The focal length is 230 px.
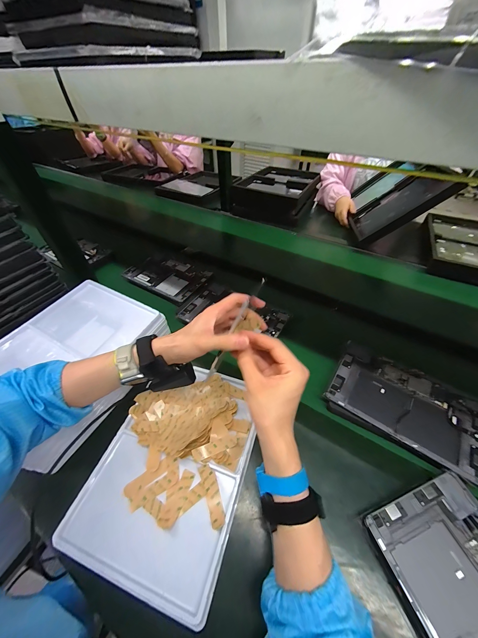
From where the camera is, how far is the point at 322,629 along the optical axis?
0.688ft

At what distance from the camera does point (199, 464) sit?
1.286ft

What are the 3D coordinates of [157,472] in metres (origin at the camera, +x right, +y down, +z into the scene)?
(-0.137, 0.258, 0.390)

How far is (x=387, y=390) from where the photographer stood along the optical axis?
46.7cm

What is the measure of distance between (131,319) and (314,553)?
0.477 metres

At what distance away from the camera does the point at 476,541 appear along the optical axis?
0.320 metres

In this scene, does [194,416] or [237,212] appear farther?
[237,212]

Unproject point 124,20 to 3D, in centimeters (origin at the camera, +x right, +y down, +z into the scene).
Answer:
(-16.7, -43.6, 33.9)

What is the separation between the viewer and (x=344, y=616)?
213 millimetres

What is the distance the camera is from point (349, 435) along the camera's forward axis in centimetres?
42.9

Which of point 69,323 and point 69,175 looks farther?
point 69,175

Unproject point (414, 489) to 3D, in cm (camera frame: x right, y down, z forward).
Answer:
(26.9, 26.0, 35.5)

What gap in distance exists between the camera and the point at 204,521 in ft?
1.147

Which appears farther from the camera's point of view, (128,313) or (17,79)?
(128,313)

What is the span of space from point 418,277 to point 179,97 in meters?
0.879

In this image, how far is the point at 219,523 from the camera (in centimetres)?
34.1

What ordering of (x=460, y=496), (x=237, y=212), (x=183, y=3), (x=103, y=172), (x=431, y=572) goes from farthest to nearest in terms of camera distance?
(x=103, y=172) → (x=237, y=212) → (x=183, y=3) → (x=460, y=496) → (x=431, y=572)

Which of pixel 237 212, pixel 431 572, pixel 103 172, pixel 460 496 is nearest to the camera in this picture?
pixel 431 572

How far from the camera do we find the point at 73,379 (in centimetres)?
32.5

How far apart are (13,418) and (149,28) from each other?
605mm

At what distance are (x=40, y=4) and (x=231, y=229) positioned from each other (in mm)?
760

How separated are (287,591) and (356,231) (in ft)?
3.380

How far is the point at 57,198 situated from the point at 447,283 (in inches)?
70.57
